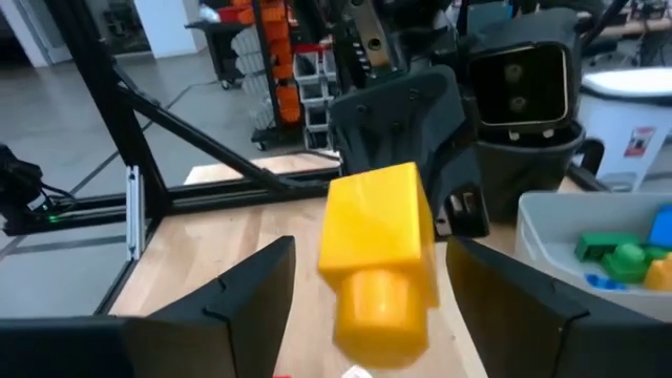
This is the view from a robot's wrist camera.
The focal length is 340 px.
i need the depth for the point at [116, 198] Approximately 63.7 cm.
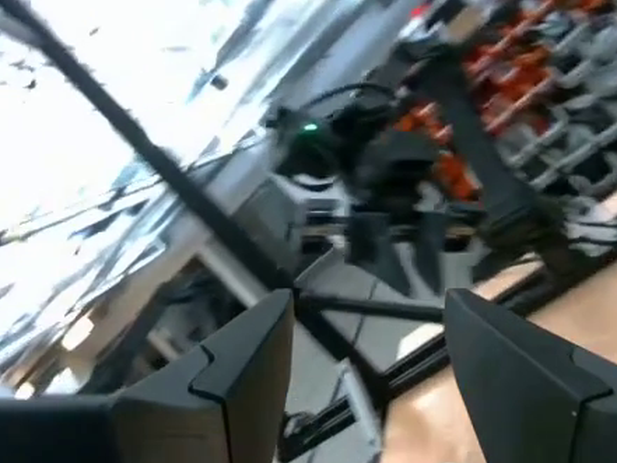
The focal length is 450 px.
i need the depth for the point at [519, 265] Approximately 76.4 cm.
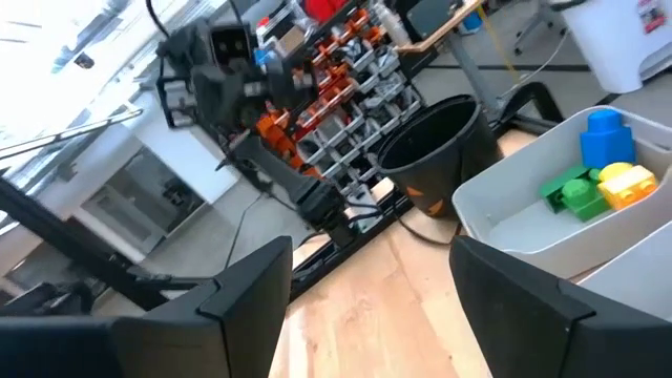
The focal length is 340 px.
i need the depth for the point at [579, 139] Approximately 39.9 cm.
